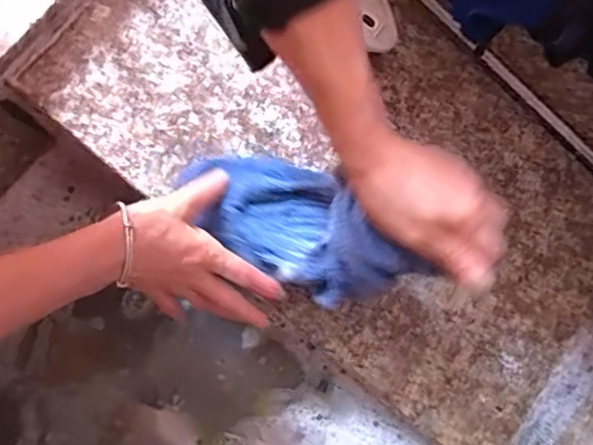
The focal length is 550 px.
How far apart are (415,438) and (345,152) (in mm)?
312

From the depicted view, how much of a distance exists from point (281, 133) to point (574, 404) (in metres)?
0.364

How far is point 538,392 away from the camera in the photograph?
0.508 m

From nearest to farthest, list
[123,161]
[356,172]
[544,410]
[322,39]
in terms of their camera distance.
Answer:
1. [322,39]
2. [356,172]
3. [123,161]
4. [544,410]

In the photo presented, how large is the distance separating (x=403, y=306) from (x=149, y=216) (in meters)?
0.238

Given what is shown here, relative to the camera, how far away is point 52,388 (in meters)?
0.524

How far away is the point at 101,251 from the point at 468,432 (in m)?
0.358

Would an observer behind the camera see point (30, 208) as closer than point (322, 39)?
No

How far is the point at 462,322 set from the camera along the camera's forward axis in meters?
0.499

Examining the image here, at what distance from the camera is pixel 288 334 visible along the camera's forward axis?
1.762 feet

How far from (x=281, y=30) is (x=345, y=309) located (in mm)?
257

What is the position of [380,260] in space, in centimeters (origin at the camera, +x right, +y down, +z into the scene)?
(5.6, 2.5, 36.5)

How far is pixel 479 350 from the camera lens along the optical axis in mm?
501

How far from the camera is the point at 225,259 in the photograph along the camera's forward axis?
420mm

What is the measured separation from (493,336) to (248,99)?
0.309 meters

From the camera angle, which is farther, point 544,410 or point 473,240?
point 544,410

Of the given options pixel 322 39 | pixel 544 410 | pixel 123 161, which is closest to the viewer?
pixel 322 39

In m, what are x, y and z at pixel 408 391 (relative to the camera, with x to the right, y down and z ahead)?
(0.100, 0.150, 0.487)

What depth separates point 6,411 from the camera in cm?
51.6

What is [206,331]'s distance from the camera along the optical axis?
1.766 ft

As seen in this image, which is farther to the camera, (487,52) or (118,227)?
(487,52)

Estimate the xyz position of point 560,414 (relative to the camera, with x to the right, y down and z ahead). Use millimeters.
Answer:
(242, 176, 503)

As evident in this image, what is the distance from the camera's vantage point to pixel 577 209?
1.730 ft
